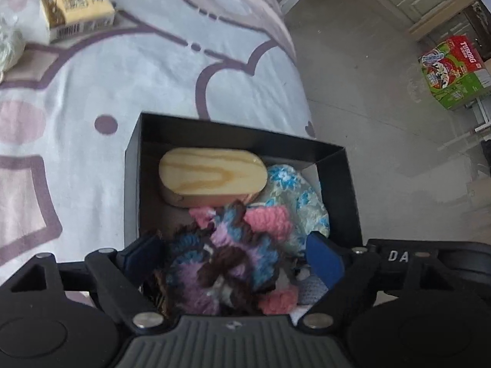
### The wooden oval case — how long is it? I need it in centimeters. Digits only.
9.2

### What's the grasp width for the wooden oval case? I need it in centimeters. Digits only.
4.9

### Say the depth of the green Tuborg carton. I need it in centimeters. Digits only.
114.0

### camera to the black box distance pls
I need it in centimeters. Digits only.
18.0

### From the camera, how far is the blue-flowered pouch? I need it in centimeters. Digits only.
27.4

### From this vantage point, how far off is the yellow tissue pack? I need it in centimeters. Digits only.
22.9

